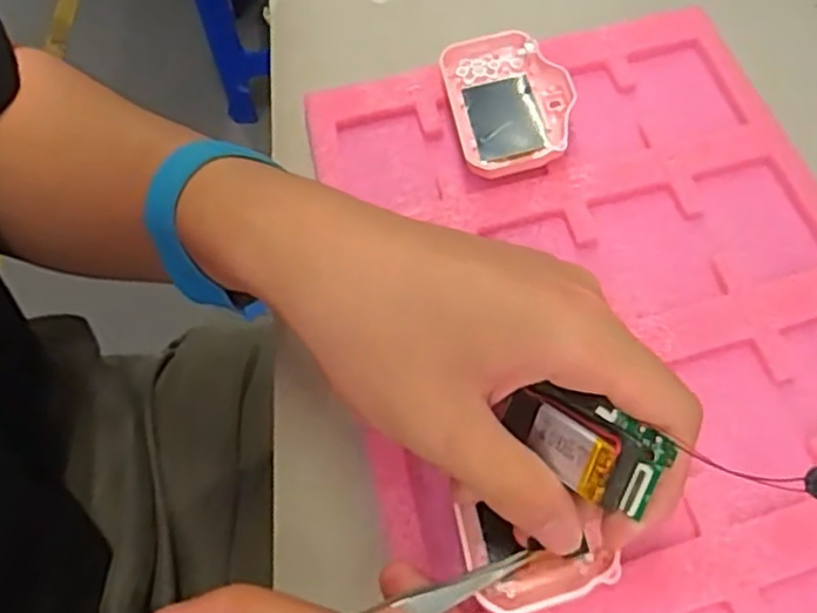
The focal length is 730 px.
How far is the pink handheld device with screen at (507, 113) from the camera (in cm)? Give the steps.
Edge pixels: (495, 33), (531, 170)
Real size ~ 7.2 cm
Size in the image = sqrt((531 - 495)**2 + (170 - 33)**2) = 142 px
Depth = focal length * real size / size in the image = 730 * 7.2 / 142 = 37.0 cm
